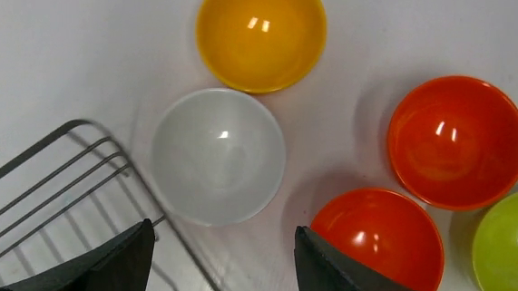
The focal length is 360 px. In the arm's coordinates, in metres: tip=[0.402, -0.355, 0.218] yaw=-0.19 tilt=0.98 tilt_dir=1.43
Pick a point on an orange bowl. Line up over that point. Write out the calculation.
Orange bowl: pixel (457, 133)
Spot straight below the gripper: (246, 228)
Gap right in the image: about 0.192 m
Gap up in the image: about 0.088 m
Image right, in the arm's axes = (cos(yaw), sin(yaw)) = (cos(-0.19), sin(-0.19)) = (0.982, -0.189)
Image up, in the arm's axes = (-sin(yaw), cos(yaw)) = (0.189, 0.982)
Move = gap right * image right + gap up * image up = 0.192 * (0.982, -0.189) + 0.088 * (0.189, 0.982) = (0.205, 0.050) m
Target = tip + move = (0.402, -0.355) + (0.205, 0.050) = (0.607, -0.305) m
Length of the move = sqrt(0.205^2 + 0.050^2) = 0.211 m
Lined up already (within 0.02 m)? 0.211 >= 0.02, so no
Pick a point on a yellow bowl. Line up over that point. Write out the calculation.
Yellow bowl: pixel (261, 24)
Spot straight below the gripper: (246, 228)
Gap right in the image: about 0.014 m
Gap up in the image: about 0.192 m
Image right, in the arm's axes = (cos(yaw), sin(yaw)) = (cos(-0.19), sin(-0.19)) = (0.982, -0.189)
Image up, in the arm's axes = (-sin(yaw), cos(yaw)) = (0.189, 0.982)
Move = gap right * image right + gap up * image up = 0.014 * (0.982, -0.189) + 0.192 * (0.189, 0.982) = (0.050, 0.186) m
Target = tip + move = (0.402, -0.355) + (0.050, 0.186) = (0.452, -0.169) m
Length of the move = sqrt(0.050^2 + 0.186^2) = 0.193 m
Lined up already (within 0.02 m)? 0.193 >= 0.02, so no
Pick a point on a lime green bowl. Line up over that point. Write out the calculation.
Lime green bowl: pixel (502, 237)
Spot straight below the gripper: (246, 228)
Gap right in the image: about 0.226 m
Gap up in the image: about -0.005 m
Image right, in the arm's axes = (cos(yaw), sin(yaw)) = (cos(-0.19), sin(-0.19)) = (0.982, -0.189)
Image up, in the arm's axes = (-sin(yaw), cos(yaw)) = (0.189, 0.982)
Move = gap right * image right + gap up * image up = 0.226 * (0.982, -0.189) + (-0.005) * (0.189, 0.982) = (0.221, -0.048) m
Target = tip + move = (0.402, -0.355) + (0.221, -0.048) = (0.623, -0.403) m
Length of the move = sqrt(0.221^2 + (-0.048)^2) = 0.226 m
Lined up already (within 0.02 m)? 0.226 >= 0.02, so no
